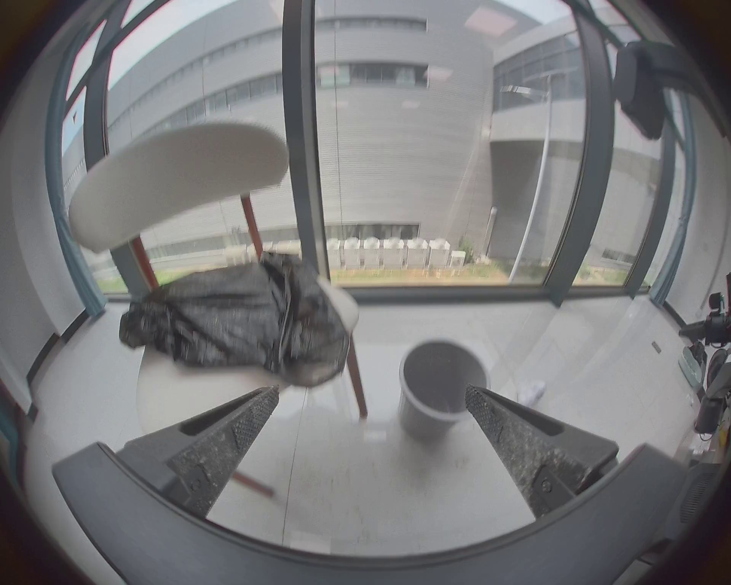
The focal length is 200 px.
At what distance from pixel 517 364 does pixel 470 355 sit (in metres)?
0.443

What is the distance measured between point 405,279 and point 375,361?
1.616 feet

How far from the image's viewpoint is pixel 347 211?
2.834 ft

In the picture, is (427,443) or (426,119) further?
(426,119)

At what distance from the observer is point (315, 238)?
2.524ft

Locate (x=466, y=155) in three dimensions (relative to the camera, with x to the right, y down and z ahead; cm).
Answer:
(45.2, -61.0, 70.3)

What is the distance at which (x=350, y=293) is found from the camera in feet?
3.402

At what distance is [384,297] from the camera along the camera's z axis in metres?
1.021

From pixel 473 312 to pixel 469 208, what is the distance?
52.9 cm

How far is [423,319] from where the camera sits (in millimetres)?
939

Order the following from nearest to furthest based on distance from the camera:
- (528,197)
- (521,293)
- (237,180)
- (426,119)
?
(237,180) → (426,119) → (528,197) → (521,293)

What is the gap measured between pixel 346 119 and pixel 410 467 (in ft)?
4.001

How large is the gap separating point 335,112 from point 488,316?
1185 millimetres

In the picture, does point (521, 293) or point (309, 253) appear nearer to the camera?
point (309, 253)

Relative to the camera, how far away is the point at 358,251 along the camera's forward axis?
3.189 feet

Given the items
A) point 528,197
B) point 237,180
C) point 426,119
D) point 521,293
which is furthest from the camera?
point 521,293

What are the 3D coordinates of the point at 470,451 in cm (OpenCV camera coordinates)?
(31.9, 48.1, 45.4)

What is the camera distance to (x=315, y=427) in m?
0.541

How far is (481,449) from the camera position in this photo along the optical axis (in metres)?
0.453

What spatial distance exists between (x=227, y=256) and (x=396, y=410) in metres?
1.140

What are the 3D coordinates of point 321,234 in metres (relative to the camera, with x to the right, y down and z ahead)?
(-0.197, -0.265, 0.867)

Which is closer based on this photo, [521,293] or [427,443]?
[427,443]

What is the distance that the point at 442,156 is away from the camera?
28.15 inches
